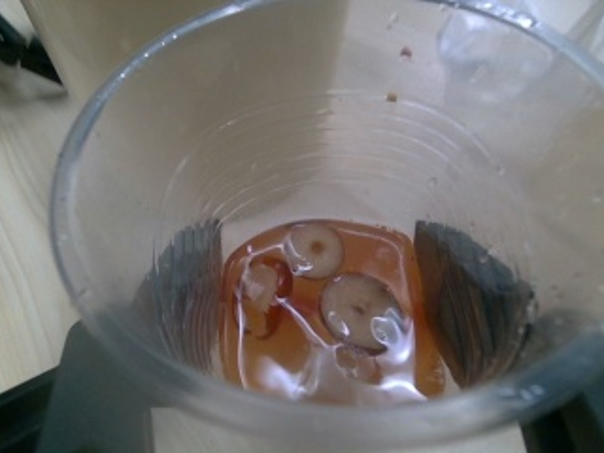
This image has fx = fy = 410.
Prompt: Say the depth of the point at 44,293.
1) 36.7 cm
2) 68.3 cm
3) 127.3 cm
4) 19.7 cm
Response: 4

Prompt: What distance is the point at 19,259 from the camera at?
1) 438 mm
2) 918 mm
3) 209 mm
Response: 3

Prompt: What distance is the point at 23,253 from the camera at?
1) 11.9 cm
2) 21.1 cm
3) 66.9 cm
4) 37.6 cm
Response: 2

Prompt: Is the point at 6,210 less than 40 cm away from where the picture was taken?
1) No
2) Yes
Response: 2

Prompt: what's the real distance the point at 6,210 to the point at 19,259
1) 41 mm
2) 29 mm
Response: 1

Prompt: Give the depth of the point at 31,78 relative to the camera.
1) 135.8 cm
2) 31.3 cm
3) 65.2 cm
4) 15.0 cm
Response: 2

